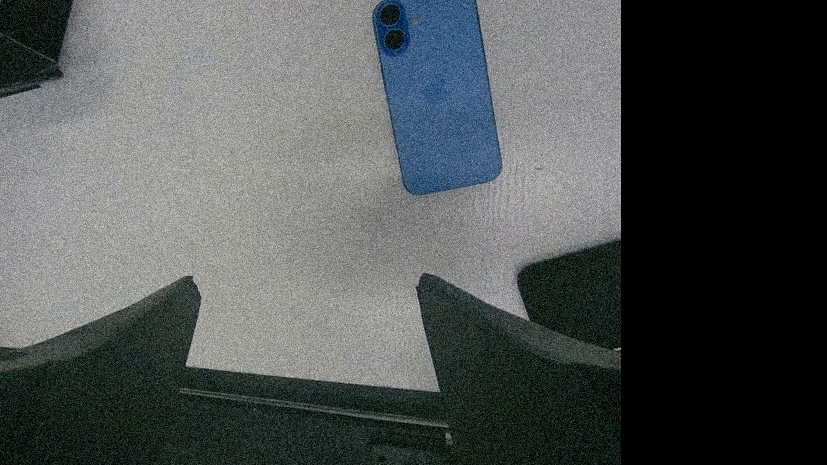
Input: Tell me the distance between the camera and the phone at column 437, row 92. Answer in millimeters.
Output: 274 mm
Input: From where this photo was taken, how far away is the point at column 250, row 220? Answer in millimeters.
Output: 344 mm
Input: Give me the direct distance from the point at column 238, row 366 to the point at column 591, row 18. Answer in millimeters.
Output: 393 mm
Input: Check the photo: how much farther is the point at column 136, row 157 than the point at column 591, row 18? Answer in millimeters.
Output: 127 mm
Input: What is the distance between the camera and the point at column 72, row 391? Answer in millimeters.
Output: 72 mm
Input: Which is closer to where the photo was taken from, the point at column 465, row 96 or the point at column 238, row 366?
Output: the point at column 465, row 96
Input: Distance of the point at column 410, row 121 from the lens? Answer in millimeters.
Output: 283 mm
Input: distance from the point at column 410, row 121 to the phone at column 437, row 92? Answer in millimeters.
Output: 27 mm
